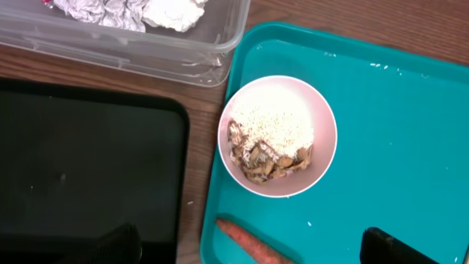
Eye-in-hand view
If the image were rotated by four quarter turns, would the teal tray at (419, 107) sit on the left or right?
right

Is less or more of the teal tray at (419, 107) found on the photo's left half than on its right half?
less

